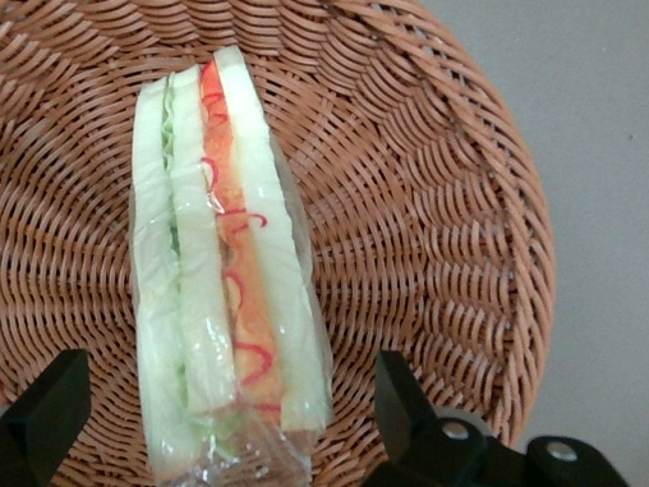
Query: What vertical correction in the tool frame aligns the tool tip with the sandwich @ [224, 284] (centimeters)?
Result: up 3.3
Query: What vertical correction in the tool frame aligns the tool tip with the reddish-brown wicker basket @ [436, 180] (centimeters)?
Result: up 5.2
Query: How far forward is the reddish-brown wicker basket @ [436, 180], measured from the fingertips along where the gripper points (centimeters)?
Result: 6.1
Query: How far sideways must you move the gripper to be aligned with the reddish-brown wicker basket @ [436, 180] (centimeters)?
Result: right 8.3
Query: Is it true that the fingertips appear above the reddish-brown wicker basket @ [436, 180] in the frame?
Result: no
